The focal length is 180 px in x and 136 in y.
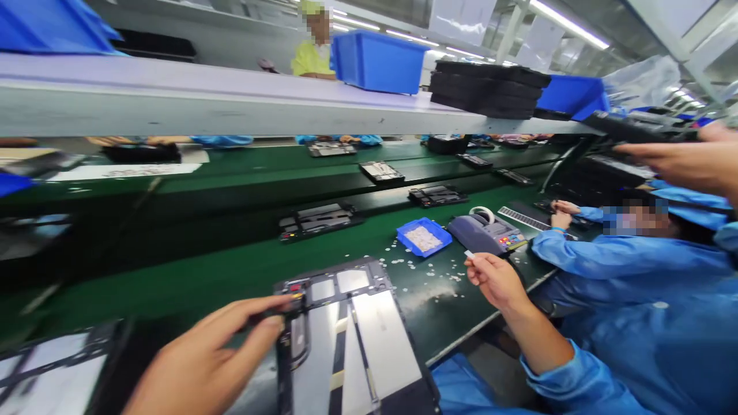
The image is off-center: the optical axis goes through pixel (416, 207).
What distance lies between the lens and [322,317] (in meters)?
0.25

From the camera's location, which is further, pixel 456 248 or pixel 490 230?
pixel 456 248

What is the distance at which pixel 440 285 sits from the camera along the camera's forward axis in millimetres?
487

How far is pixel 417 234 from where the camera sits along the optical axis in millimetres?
623

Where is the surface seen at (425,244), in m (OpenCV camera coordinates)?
(0.029, 0.157, 0.586)

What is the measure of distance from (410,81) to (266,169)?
0.78 metres

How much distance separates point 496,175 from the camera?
1198mm

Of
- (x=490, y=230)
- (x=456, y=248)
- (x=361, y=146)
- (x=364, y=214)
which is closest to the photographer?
(x=490, y=230)

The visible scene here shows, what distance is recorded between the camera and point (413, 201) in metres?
0.81

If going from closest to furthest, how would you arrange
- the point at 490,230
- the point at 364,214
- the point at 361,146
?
the point at 490,230 < the point at 364,214 < the point at 361,146

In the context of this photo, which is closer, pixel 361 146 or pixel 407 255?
pixel 407 255

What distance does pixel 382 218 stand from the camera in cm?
67.5

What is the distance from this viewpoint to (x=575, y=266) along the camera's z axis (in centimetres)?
56.3

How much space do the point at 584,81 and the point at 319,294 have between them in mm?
987

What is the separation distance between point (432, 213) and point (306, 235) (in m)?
0.45

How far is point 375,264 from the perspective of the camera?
1.083 ft

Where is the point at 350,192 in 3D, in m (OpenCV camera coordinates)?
(-0.286, -0.085, 0.787)

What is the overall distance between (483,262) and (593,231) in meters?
0.81

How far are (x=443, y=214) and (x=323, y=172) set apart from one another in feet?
2.04

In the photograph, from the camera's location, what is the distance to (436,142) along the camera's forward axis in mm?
1315

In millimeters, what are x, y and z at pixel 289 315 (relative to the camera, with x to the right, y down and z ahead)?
(-174, 194, 249)

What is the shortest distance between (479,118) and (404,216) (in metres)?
0.47
